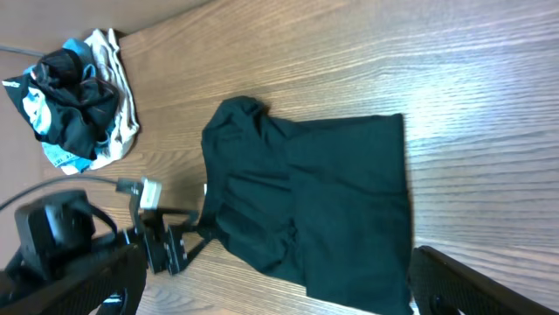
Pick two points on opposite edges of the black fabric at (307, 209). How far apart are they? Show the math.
Actual size: about 23.7 cm
Opposite edges: (299, 284), (318, 121)
Size in pixels = sqrt((318 - 299)^2 + (284 - 121)^2) = 164 px
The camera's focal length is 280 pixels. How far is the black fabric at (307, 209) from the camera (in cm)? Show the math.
Depth = focal length * actual size / size in pixels = 280 * 23.7 / 164 = 40.5 cm
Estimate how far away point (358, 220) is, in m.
0.362
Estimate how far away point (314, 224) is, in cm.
38.8
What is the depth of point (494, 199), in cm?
30.3
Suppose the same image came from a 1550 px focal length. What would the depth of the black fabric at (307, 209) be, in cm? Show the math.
Depth = focal length * actual size / size in pixels = 1550 * 23.7 / 164 = 224.0 cm
